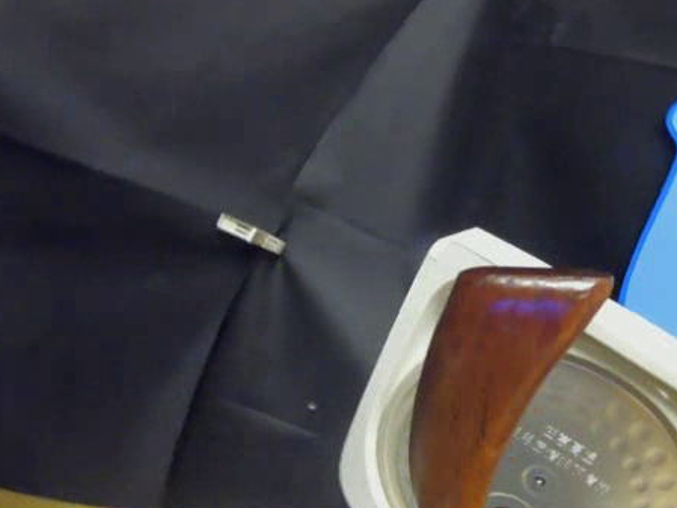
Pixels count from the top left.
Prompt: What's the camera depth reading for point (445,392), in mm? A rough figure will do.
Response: around 82 mm

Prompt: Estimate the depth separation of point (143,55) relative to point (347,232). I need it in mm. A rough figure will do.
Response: around 85 mm

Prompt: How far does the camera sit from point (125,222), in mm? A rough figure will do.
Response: around 625 mm

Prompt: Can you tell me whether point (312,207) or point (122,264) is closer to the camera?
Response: point (312,207)

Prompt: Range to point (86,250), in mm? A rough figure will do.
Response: around 643 mm

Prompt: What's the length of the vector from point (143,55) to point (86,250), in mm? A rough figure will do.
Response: around 317 mm

